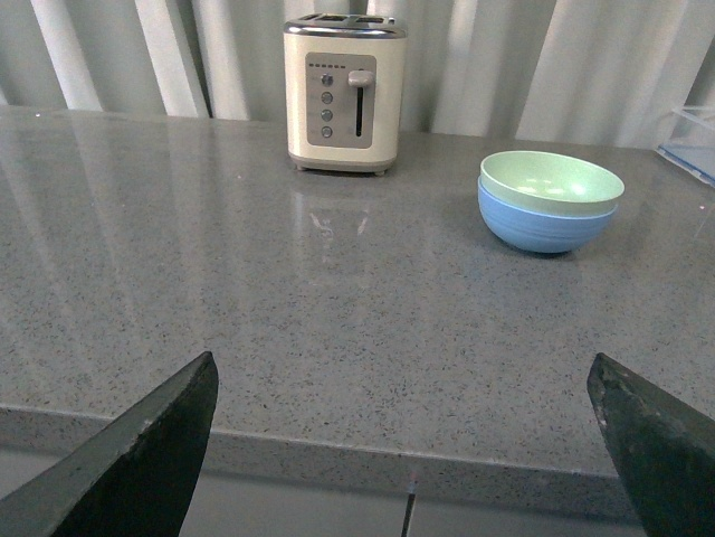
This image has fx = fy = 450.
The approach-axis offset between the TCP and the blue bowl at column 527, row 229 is 0.302 m.
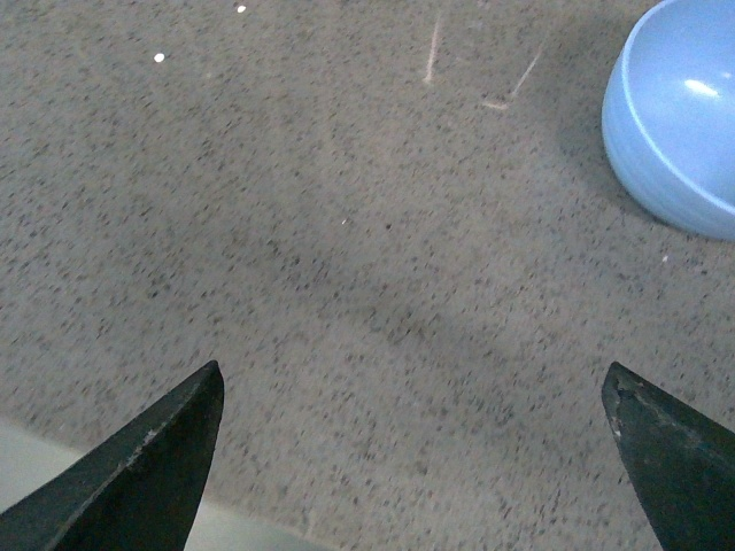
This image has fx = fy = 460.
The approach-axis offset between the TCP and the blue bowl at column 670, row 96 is 0.210 m.
